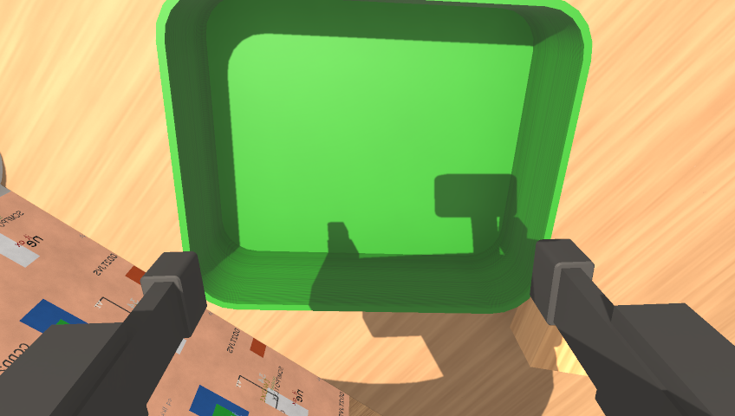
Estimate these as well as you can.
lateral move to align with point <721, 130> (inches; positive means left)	-10
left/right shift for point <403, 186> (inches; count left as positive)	-1
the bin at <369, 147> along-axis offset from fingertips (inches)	7
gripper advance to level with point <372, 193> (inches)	7
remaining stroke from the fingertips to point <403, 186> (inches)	7
